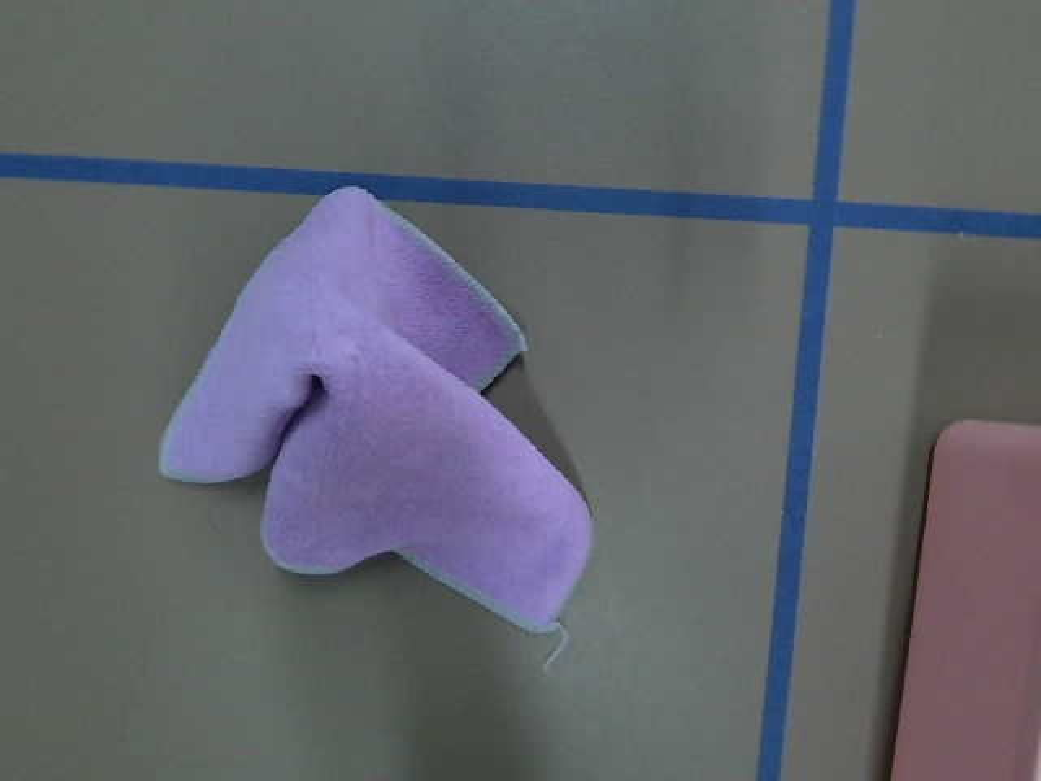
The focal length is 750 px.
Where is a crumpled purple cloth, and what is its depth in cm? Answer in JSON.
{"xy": [376, 472], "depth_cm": 26.2}
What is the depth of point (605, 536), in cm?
32.1
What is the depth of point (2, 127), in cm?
31.3
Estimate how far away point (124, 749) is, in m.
0.33
